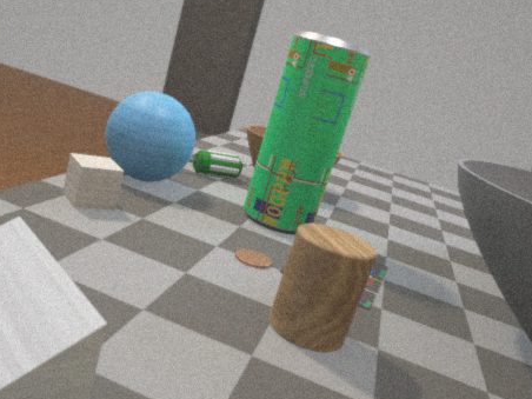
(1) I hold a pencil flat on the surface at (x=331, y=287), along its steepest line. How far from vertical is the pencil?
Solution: around 0 degrees
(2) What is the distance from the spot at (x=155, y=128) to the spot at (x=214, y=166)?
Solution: around 10.6 centimetres
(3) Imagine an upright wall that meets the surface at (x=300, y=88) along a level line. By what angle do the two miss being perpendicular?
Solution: around 90 degrees
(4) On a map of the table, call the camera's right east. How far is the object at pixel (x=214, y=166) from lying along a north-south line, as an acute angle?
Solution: around 58 degrees
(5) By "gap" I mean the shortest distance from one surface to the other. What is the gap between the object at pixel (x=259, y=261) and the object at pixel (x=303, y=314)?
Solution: around 4.5 centimetres
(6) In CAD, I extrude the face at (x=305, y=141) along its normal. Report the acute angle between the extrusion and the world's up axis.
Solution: around 90 degrees
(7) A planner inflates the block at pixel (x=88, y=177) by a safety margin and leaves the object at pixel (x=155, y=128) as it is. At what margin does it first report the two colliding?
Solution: around 3.1 centimetres
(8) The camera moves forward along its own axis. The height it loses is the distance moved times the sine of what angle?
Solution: around 15 degrees
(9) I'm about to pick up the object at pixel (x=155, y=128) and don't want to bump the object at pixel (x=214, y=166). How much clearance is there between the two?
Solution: around 1.4 centimetres
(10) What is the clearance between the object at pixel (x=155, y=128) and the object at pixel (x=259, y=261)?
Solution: around 9.6 centimetres
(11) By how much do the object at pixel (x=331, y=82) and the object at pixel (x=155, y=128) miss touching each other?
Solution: around 4.8 centimetres
